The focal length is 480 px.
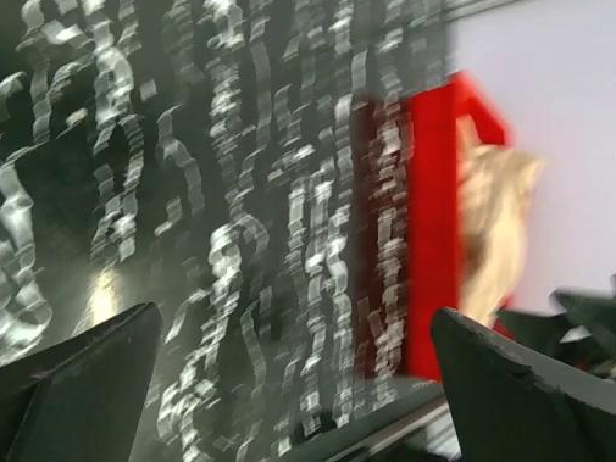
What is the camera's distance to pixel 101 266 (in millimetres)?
294

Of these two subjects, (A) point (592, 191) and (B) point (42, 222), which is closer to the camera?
(B) point (42, 222)

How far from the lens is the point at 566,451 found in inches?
2.89

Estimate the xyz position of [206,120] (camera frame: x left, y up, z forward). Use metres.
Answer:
(0.079, 0.086, 0.372)

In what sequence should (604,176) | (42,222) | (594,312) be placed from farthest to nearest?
(604,176) → (594,312) → (42,222)

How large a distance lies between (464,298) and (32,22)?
0.567 m

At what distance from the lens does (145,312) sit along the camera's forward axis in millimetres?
134

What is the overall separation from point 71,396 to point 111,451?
0.028 meters

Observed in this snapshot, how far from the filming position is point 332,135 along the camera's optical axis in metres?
0.523

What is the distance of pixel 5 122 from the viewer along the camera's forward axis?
252 millimetres

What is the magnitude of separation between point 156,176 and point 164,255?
5.6cm

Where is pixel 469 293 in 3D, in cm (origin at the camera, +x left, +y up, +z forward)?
(-22.0, -8.5, 64.7)

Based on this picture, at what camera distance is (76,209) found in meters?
0.282

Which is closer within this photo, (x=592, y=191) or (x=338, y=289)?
(x=338, y=289)

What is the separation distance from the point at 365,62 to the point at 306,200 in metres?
0.221

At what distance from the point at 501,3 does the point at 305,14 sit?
1.928ft

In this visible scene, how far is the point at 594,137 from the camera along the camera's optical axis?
807mm

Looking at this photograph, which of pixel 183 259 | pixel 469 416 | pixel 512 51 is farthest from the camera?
pixel 512 51

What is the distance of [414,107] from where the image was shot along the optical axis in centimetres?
70.1

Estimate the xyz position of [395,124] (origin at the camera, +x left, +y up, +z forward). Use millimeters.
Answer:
(-120, 145, 659)

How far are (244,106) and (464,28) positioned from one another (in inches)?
27.92

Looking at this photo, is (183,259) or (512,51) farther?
(512,51)

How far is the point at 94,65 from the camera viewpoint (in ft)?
0.974
